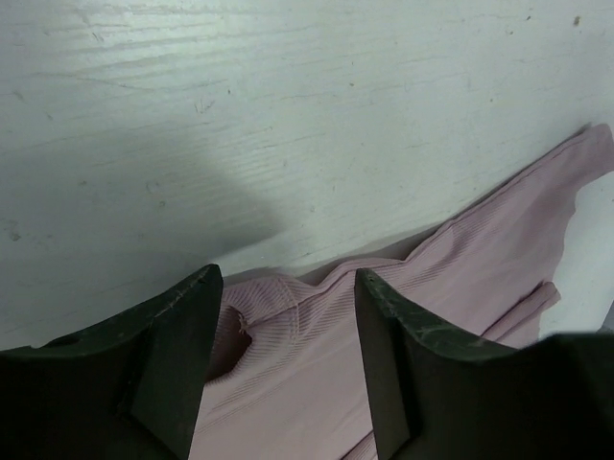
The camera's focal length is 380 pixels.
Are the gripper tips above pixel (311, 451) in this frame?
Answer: Yep.
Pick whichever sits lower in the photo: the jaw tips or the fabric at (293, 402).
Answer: The fabric at (293, 402).
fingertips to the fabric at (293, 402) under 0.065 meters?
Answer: Nope.
